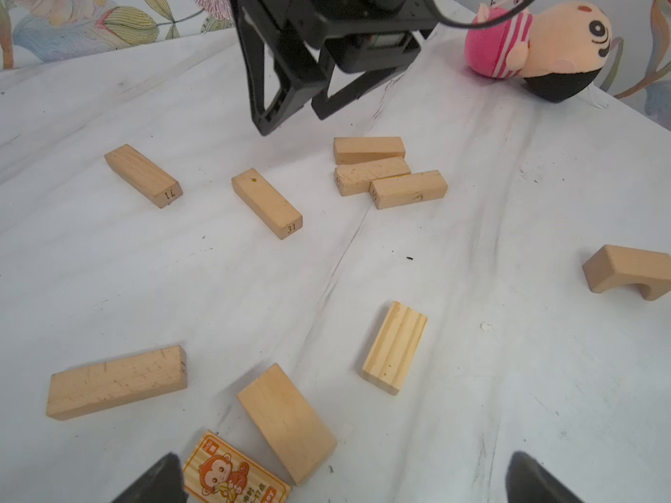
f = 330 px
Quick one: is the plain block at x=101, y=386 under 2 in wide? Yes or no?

yes

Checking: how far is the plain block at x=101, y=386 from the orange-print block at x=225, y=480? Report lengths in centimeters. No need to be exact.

10 cm

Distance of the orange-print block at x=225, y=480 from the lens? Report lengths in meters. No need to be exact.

0.19 m

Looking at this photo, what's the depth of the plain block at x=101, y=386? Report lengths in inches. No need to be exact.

8 in

